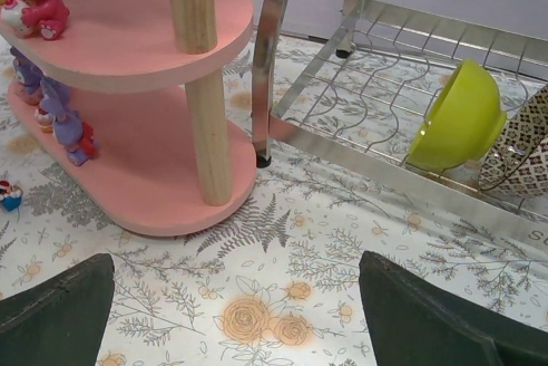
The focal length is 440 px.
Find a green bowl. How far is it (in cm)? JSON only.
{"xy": [466, 118], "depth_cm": 38.1}
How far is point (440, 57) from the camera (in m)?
0.618
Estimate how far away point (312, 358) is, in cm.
35.9
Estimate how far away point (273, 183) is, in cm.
48.7
